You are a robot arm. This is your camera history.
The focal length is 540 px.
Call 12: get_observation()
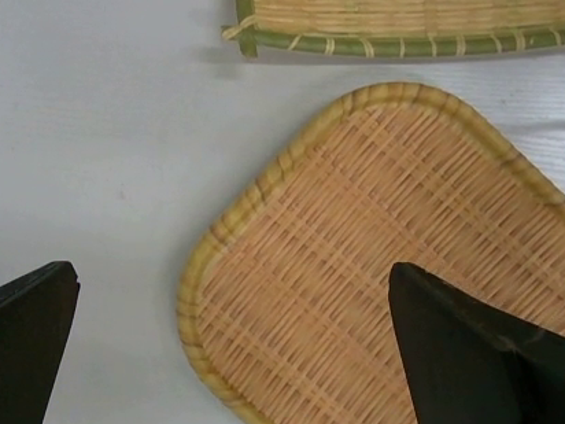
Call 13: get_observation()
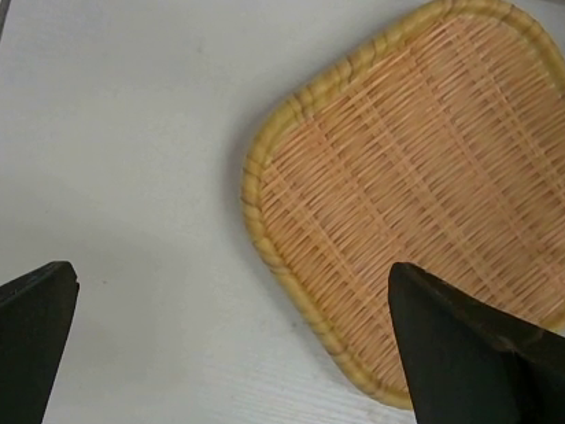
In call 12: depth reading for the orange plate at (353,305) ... 29.4 cm
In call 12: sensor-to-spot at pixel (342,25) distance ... 28.3 cm
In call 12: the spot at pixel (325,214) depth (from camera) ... 28.6 cm
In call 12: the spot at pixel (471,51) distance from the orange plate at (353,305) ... 14.7 cm
